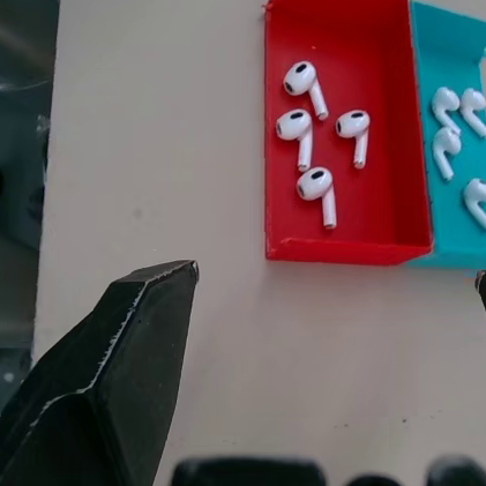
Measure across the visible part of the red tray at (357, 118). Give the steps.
Real span ≈ 7.9 cm
Edge pixels: (265, 119), (419, 118)
Span in pixels = √((419 − 265)² + (119 − 118)²) = 154 px
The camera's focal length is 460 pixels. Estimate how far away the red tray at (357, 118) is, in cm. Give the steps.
Distance from the camera = focal length × real span / span in pixels = 460 × 7.9 / 154 = 23.6 cm
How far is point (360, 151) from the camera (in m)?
0.24
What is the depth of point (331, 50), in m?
0.26
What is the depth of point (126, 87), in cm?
21.6
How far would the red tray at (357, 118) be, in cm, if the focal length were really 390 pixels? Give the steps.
Distance from the camera = focal length × real span / span in pixels = 390 × 7.9 / 154 = 20.0 cm
